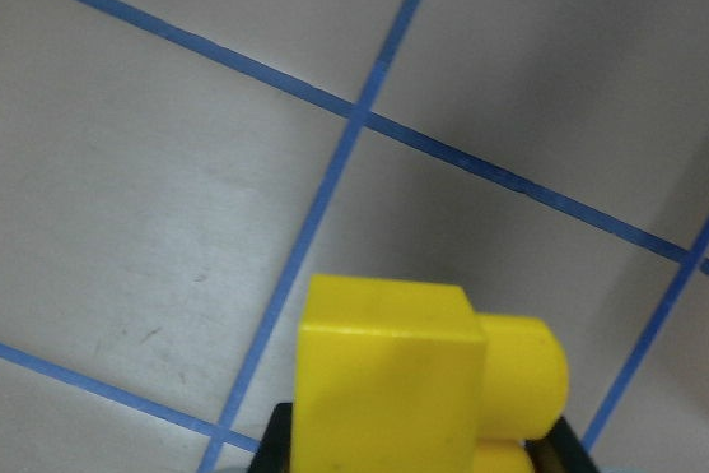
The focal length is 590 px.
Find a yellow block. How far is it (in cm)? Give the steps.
Pixel: (390, 349)
Edges: (296, 396), (478, 408)
Size in pixels = √((478 - 296)² + (408 - 396)²) = 182 px
True size ≈ 3.4 cm
Distance from the camera = focal length × true size / size in pixels = 590 × 3.4 / 182 = 11.0 cm
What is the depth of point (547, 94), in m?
0.37
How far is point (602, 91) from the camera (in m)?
0.37
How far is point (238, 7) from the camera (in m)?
0.36
